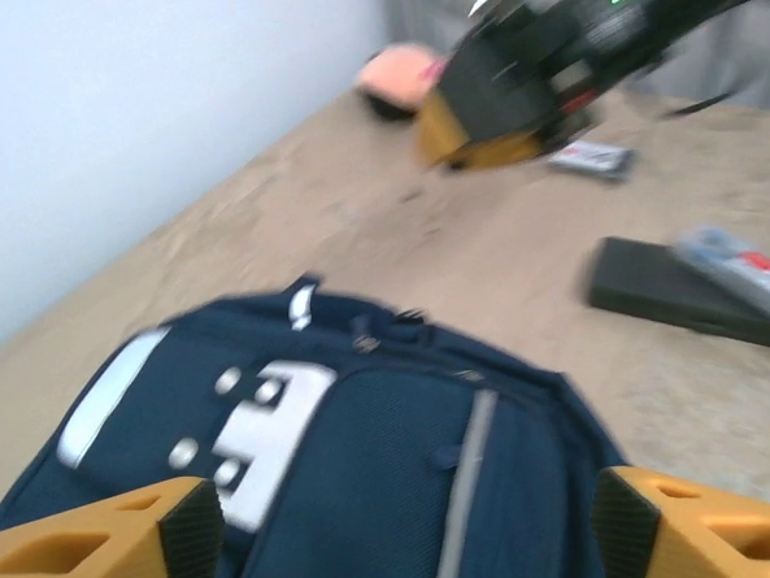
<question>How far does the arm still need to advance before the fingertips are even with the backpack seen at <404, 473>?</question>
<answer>15.8 centimetres.</answer>
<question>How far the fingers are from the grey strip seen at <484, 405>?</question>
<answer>22.9 centimetres.</answer>
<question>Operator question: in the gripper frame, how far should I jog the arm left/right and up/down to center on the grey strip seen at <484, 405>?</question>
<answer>Right 4.9 centimetres, down 11.9 centimetres.</answer>
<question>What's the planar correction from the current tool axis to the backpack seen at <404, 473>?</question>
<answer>Left 0.1 centimetres, down 14.5 centimetres.</answer>
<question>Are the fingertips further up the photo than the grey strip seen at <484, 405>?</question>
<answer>No.</answer>
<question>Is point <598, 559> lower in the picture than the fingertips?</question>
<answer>Yes.</answer>
